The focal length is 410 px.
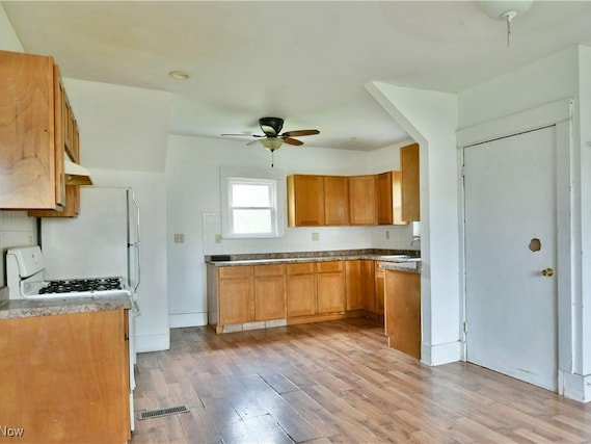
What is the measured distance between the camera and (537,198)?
123 inches

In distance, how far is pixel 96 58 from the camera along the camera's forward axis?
114 inches

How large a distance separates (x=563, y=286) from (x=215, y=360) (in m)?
2.97

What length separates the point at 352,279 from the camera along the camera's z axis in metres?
5.69

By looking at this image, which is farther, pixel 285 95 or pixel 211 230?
pixel 211 230

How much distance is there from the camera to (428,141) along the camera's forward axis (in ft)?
12.1

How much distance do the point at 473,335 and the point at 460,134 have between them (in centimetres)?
181

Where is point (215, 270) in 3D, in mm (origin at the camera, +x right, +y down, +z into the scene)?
(-954, 582, 4920)

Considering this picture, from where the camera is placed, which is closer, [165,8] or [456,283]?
[165,8]

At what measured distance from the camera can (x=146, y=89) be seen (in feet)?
11.5

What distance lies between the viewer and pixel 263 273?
5.13 meters

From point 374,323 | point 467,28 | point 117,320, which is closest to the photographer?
point 117,320

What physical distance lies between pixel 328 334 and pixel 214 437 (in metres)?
2.57

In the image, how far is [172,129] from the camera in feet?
16.2

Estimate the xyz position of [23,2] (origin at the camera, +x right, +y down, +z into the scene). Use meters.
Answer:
(-1.44, -1.16, 2.20)

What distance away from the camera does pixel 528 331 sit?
3.19 meters

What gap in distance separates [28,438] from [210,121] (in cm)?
338

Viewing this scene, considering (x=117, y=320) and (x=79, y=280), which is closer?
(x=117, y=320)

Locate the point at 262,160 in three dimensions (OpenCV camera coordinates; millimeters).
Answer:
(-470, -865, 5819)

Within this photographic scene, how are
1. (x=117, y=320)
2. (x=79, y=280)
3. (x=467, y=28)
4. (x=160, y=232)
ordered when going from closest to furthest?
(x=117, y=320)
(x=467, y=28)
(x=79, y=280)
(x=160, y=232)

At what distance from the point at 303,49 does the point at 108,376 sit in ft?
7.60

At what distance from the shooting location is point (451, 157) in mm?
3794

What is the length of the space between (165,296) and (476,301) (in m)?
3.07
